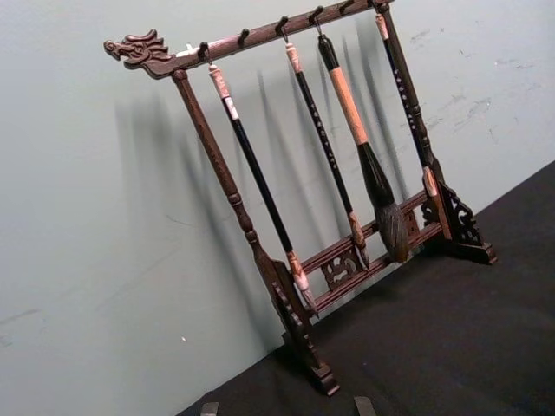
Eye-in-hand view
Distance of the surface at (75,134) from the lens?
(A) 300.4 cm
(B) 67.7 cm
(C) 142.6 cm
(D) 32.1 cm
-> D
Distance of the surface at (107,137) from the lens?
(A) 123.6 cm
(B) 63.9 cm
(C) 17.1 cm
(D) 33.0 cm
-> D
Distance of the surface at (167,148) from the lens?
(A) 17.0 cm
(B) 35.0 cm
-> B
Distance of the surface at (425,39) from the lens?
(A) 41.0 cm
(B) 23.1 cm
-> A
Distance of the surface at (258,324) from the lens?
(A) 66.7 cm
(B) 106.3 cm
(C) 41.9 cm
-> C
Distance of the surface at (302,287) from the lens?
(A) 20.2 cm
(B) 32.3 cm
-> B
